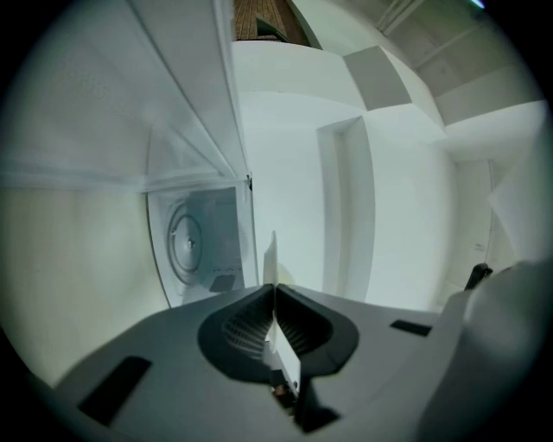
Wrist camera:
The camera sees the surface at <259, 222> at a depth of 53.6 centimeters.
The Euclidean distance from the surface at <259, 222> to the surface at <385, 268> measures 61.7 centimeters.
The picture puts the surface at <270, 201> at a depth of 53.5 centimeters.
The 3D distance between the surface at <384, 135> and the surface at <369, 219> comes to 38.7 centimeters.
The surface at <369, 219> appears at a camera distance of 46.6 centimeters.
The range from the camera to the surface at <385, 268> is 47.9 centimeters.
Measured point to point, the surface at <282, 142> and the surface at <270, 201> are 26.6 centimeters apart.
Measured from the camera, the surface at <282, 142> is 51.9 centimeters away.
